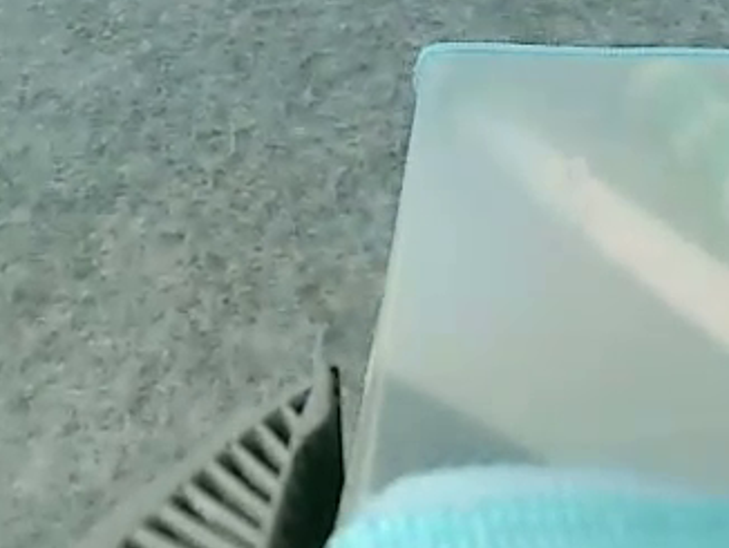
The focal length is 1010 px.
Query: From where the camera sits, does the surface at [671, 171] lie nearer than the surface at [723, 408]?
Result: No.
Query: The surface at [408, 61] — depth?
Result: 31.1 centimeters.
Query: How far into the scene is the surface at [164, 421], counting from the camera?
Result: 24.1 centimeters.
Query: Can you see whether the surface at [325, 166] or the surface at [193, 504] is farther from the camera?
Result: The surface at [325, 166].
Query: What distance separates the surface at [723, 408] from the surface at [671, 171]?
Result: 6.4 centimeters.
